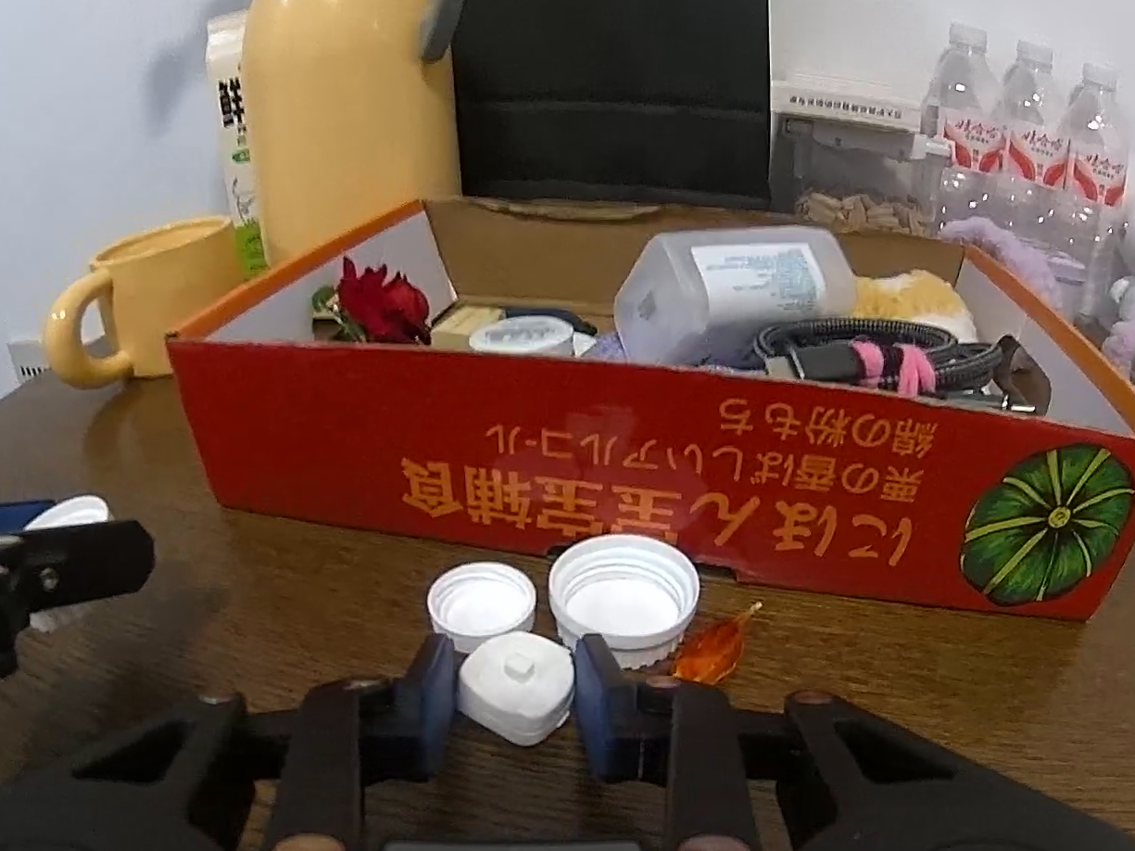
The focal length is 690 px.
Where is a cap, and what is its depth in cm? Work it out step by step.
Position in the image: (485, 599)
Opposite edges: (432, 622), (532, 583)
Size in pixels = √((532 − 432)² + (622 − 583)²) = 107 px
Physical size ≈ 3.0 cm
Depth = focal length × physical size ÷ size in pixels = 690 × 3.0 ÷ 107 = 19.3 cm
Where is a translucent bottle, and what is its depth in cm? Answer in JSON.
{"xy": [958, 106], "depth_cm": 38.9}
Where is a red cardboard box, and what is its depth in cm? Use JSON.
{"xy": [783, 482], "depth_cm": 17.5}
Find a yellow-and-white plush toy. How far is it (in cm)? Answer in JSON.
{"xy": [922, 298], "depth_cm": 26.6}
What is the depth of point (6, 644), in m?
0.094
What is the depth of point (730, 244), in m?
0.236
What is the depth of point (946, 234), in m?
0.332
